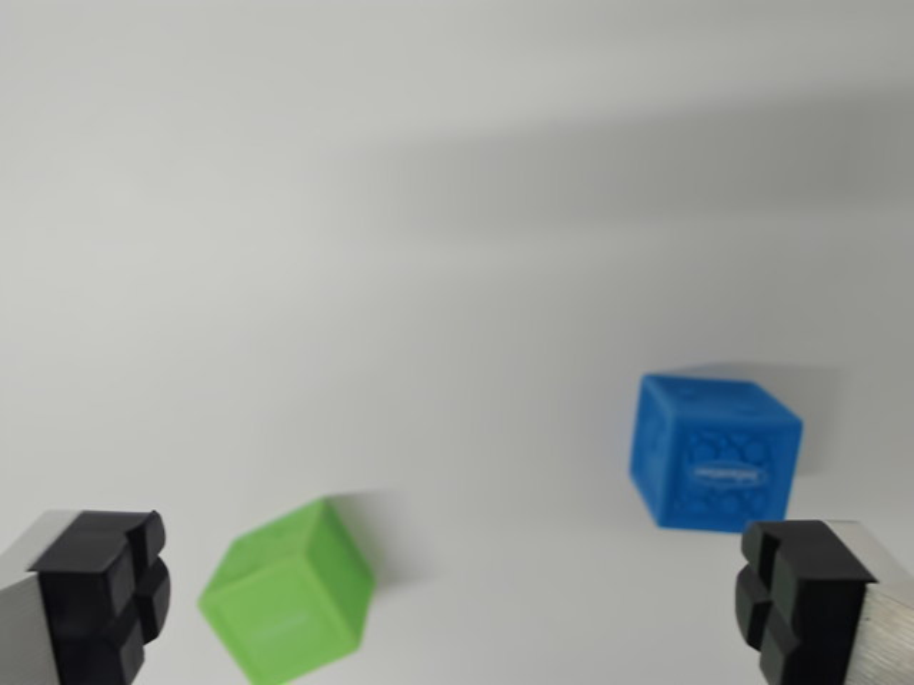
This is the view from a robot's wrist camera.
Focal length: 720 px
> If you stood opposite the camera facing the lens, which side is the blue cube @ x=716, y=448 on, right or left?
Left
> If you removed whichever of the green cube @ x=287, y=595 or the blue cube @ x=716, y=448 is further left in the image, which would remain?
The blue cube
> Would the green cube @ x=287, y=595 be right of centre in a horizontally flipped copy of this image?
Yes
